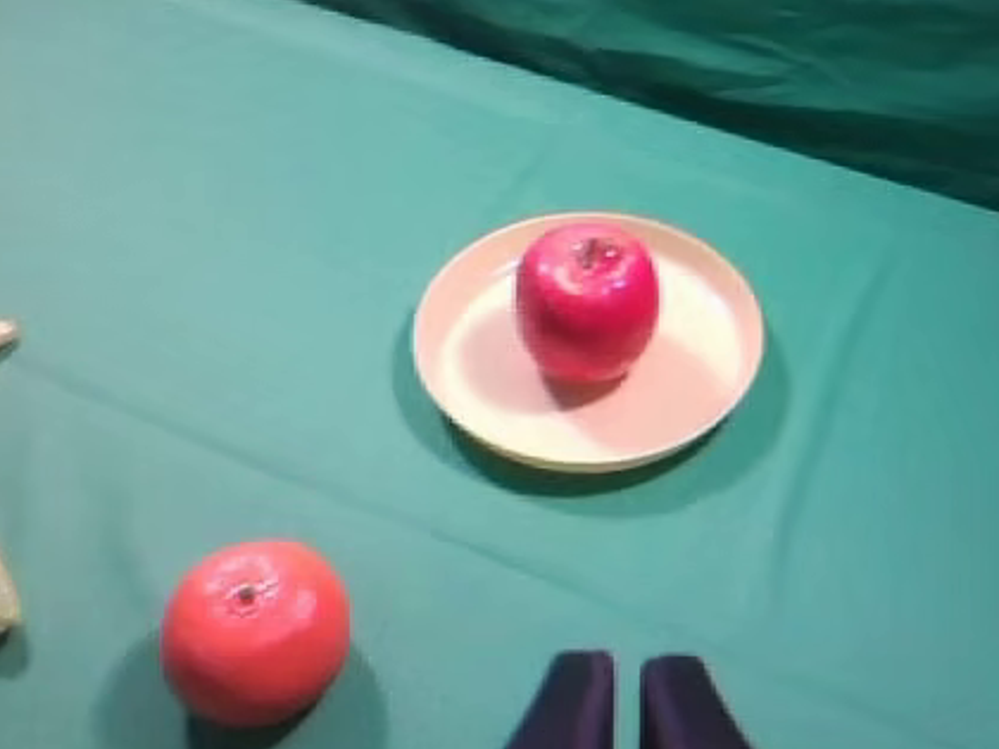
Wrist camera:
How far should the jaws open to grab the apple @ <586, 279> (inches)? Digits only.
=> 2.8
